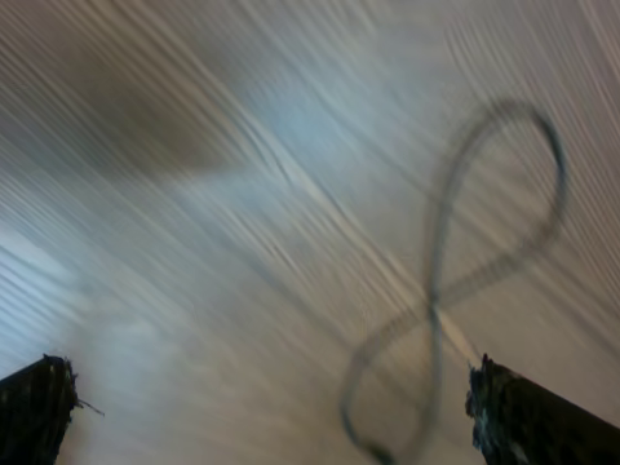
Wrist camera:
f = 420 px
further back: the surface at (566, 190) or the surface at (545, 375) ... surface at (545, 375)
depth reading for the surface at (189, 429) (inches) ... 13.6
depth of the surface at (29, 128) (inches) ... 9.3
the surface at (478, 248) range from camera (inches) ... 13.9
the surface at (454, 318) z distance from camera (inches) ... 14.7
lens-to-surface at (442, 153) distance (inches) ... 12.4
